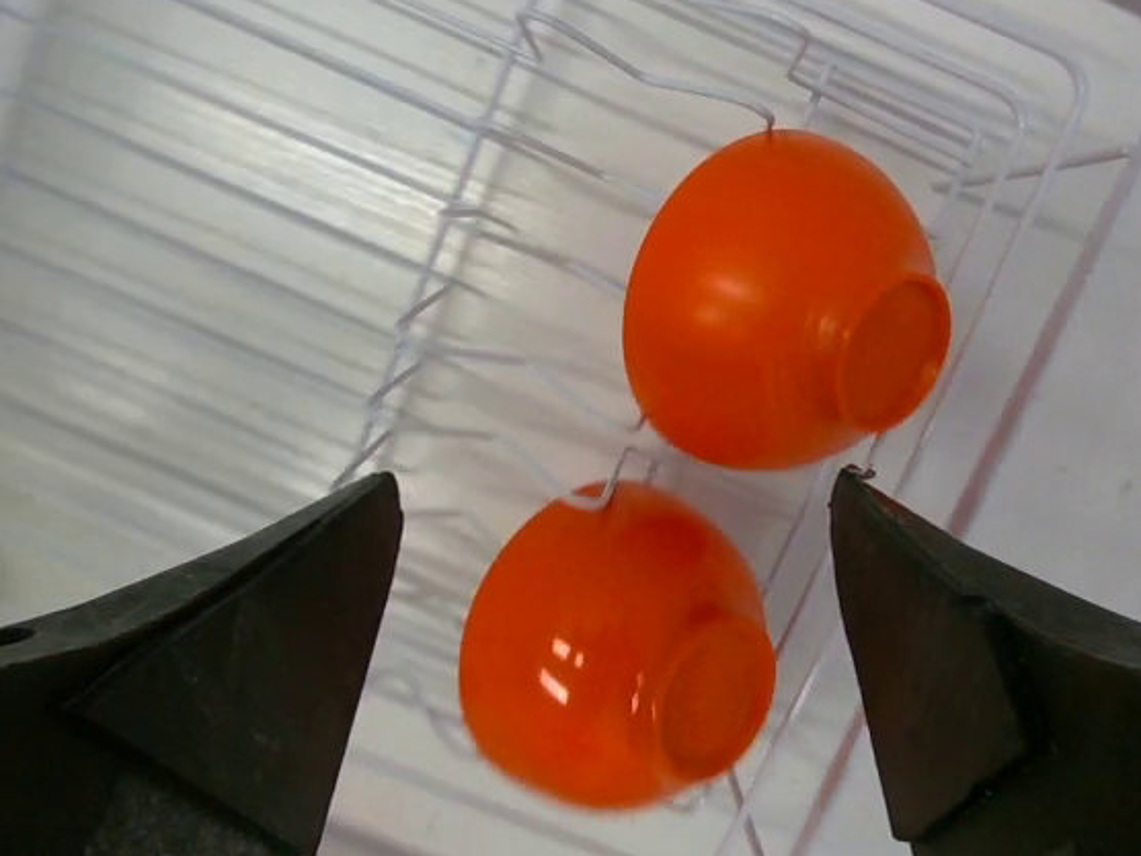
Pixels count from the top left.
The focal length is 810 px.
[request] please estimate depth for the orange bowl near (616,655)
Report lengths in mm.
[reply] 232 millimeters
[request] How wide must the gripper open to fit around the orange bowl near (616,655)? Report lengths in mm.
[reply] 96 millimeters
